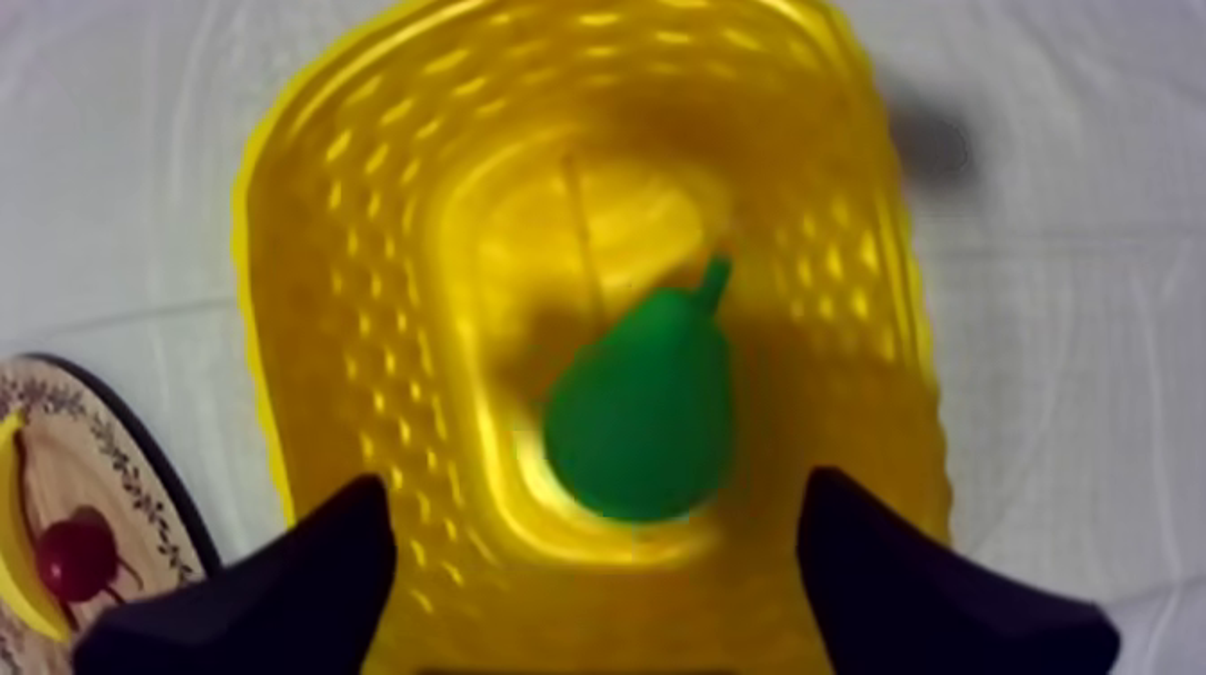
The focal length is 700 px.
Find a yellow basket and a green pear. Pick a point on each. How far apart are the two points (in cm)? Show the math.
Yellow basket: at (341, 270), depth ≈ 21.8 cm
Green pear: at (641, 404), depth ≈ 25.4 cm
Offset in the image plane ≈ 11.0 cm
Depth offset = 25.4 - 21.8 = 3.6 cm
Distance = √(offset in the image plane² + depth offset²) = √(11.0² + 3.6²) = 11.6 cm
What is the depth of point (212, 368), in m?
0.295
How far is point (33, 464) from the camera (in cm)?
31.4
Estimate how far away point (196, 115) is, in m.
0.291
